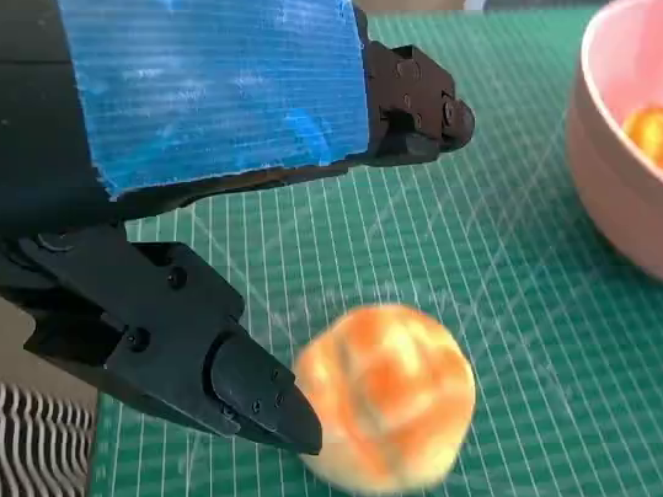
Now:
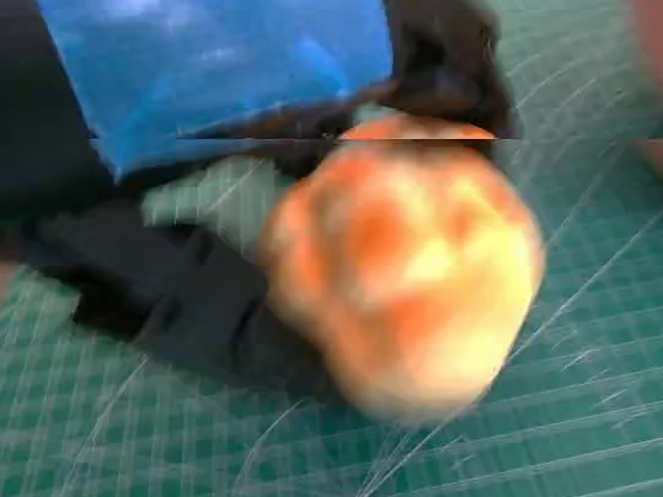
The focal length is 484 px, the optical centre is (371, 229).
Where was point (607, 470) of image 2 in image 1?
[548, 445]
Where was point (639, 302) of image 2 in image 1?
[571, 336]
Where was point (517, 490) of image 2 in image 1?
[494, 458]
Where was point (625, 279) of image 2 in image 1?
[563, 320]
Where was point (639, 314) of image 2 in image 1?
[570, 345]
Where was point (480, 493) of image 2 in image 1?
[472, 460]
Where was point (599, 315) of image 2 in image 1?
[546, 345]
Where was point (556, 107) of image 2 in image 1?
[520, 183]
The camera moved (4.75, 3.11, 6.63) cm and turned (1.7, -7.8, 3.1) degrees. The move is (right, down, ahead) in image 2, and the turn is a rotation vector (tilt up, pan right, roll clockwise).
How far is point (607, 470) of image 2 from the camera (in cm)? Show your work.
In image 1: (548, 445)
Lens distortion: small
With the camera's turn undone = (548, 445) rotated by (-1.7, 7.8, -3.1) degrees = (643, 465)
Shift in x = 643 - 607 = 36 px
Pixels from centre = 643 - 371 = 272 px
Depth = (focal length * move right - pixels from centre * move ahead) / shift = (484 * 4.75 - 272 * 6.63) / 36 = (2299 - 1803.36) / 36 = 495.64 / 36 = 13.8 cm
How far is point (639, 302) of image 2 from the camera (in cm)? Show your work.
In image 1: (571, 336)
Lens distortion: small
With the camera's turn undone = (571, 336) rotated by (-1.7, 7.8, -3.1) degrees = (662, 346)
Shift in y = 346 - 302 = 44 px
Pixels from centre = 346 - 229 = 117 px
Depth = (focal length * move down - pixels from centre * move ahead) / shift = (484 * 3.11 - 117 * 6.63) / 44 = (1505.24 - 775.71) / 44 = 729.53 / 44 = 16.6 cm
